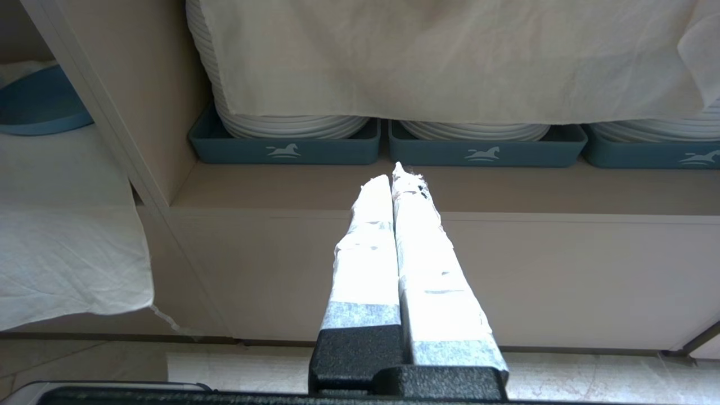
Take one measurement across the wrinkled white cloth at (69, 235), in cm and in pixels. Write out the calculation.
Physical span ≈ 22.2 cm
Edges: (59, 133), (77, 312)
Apparent span = √((77 - 59)² + (312 - 133)²) = 180 px
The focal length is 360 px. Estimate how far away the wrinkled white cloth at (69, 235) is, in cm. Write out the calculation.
Depth = focal length × physical span / apparent span = 360 × 22.2 / 180 = 44.4 cm
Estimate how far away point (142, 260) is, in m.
0.453
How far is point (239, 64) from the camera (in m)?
0.401
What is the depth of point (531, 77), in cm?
39.5
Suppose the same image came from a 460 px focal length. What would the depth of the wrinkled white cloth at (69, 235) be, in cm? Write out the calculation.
Depth = focal length × physical span / apparent span = 460 × 22.2 / 180 = 56.7 cm
